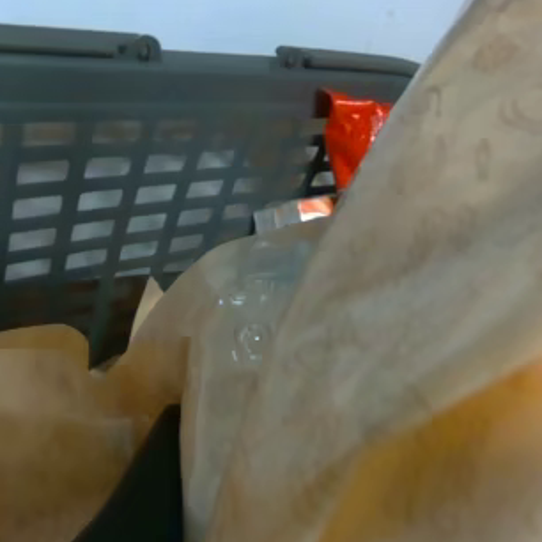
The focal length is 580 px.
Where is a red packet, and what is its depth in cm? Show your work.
Position in the image: (356, 117)
Edges: (340, 189), (359, 100)
Size in the image = √((359 - 340)² + (189 - 100)²) = 91 px
True size ≈ 5.5 cm
Depth = focal length × true size / size in the image = 580 × 5.5 / 91 = 35.1 cm
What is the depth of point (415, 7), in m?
0.451
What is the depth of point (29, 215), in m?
0.303
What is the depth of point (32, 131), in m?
0.269
